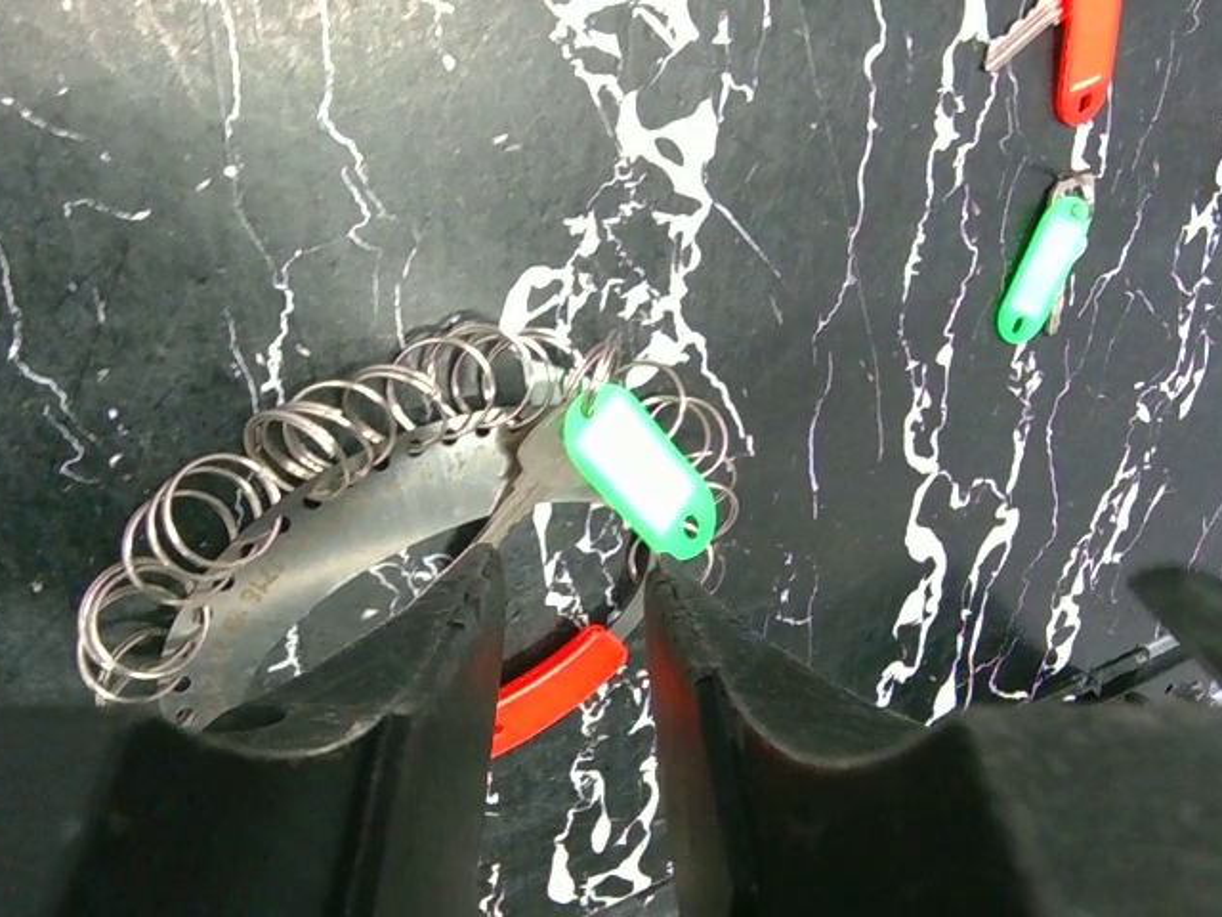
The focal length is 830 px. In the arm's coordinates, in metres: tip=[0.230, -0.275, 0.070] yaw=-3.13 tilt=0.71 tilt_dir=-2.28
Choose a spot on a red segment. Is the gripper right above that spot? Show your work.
Red segment: pixel (568, 677)
Spot straight below the gripper: (461, 469)
Gap right in the image ≈ 0.024 m
Gap up in the image ≈ -0.061 m
Image right, in the arm's axes = (cos(yaw), sin(yaw)) = (cos(-3.13), sin(-3.13)) = (-1.000, -0.012)
Image up, in the arm's axes = (-sin(yaw), cos(yaw)) = (0.012, -1.000)
Move = gap right × image right + gap up × image up = 0.024 × (-1.000, -0.012) + (-0.061) × (0.012, -1.000) = (-0.025, 0.061) m
Goal = tip + move = (0.230, -0.275) + (-0.025, 0.061) = (0.205, -0.214) m
Distance to move = √((-0.025)² + 0.061²) = 0.066 m
Lined up (within 0.02 m)? 0.066 ≥ 0.02, so no
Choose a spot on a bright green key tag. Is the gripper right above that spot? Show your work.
Bright green key tag: pixel (625, 457)
Spot straight below the gripper: (461, 469)
Gap right in the image ≈ 0.030 m
Gap up in the image ≈ 0.006 m
Image right, in the arm's axes = (cos(yaw), sin(yaw)) = (cos(-3.13), sin(-3.13)) = (-1.000, -0.012)
Image up, in the arm's axes = (-sin(yaw), cos(yaw)) = (0.012, -1.000)
Move = gap right × image right + gap up × image up = 0.030 × (-1.000, -0.012) + 0.006 × (0.012, -1.000) = (-0.030, -0.006) m
Goal = tip + move = (0.230, -0.275) + (-0.030, -0.006) = (0.200, -0.281) m
Distance to move = √((-0.030)² + (-0.006)²) = 0.031 m
Lined up (within 0.02 m)? 0.031 ≥ 0.02, so no
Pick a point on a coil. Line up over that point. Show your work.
Coil: pixel (478, 377)
Spot straight below the gripper: (461, 469)
Gap right in the image ≈ 0.006 m
Gap up in the image ≈ 0.021 m
Image right, in the arm's axes = (cos(yaw), sin(yaw)) = (cos(-3.13), sin(-3.13)) = (-1.000, -0.012)
Image up, in the arm's axes = (-sin(yaw), cos(yaw)) = (0.012, -1.000)
Move = gap right × image right + gap up × image up = 0.006 × (-1.000, -0.012) + 0.021 × (0.012, -1.000) = (-0.006, -0.021) m
Goal = tip + move = (0.230, -0.275) + (-0.006, -0.021) = (0.224, -0.296) m
Distance to move = √((-0.006)² + (-0.021)²) = 0.022 m
Lined up to begin with (within 0.02 m)? 0.022 ≥ 0.02, so no
